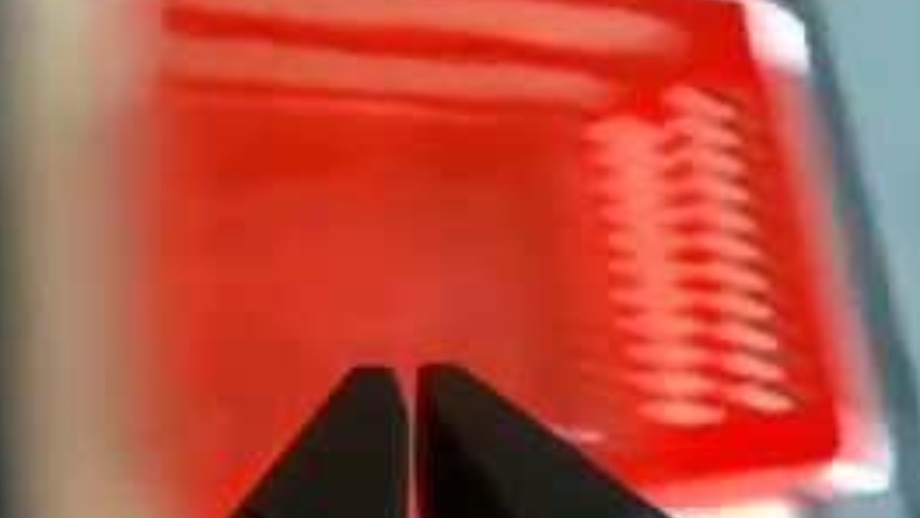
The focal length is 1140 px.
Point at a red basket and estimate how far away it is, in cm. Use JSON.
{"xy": [473, 148], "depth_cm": 28.4}
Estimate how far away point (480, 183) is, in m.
0.28
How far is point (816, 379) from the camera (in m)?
0.24
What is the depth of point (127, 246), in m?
0.24
